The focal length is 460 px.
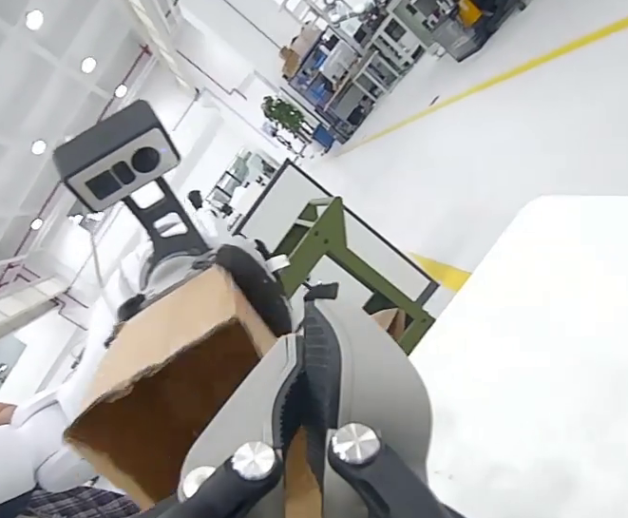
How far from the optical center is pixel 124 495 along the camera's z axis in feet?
2.276

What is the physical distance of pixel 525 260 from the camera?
53.8cm

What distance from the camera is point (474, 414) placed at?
1.473 ft

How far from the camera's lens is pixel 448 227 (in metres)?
2.089

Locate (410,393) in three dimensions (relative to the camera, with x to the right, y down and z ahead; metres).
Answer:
(0.020, 0.028, 0.093)

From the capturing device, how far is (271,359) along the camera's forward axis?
0.366 ft

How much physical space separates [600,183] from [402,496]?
157.3cm

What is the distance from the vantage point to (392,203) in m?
3.008

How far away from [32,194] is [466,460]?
21.067 feet

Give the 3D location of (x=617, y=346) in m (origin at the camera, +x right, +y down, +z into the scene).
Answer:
(0.252, 0.071, 0.360)

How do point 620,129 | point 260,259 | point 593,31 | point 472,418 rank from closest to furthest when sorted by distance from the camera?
point 260,259
point 472,418
point 620,129
point 593,31

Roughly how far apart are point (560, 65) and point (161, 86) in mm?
5110

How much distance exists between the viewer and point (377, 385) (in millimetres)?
93

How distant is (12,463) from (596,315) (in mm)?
627

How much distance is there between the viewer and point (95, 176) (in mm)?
277

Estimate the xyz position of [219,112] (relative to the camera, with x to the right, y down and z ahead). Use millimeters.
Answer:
(-1177, -1759, 5855)

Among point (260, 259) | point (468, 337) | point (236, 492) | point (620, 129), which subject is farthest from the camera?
point (620, 129)

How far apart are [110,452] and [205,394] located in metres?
0.061

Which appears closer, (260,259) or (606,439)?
(260,259)

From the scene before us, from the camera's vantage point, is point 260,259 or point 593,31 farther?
point 593,31

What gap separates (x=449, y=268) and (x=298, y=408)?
5.921 ft

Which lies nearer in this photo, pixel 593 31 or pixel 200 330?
pixel 200 330

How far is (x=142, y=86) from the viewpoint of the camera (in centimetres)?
604.4
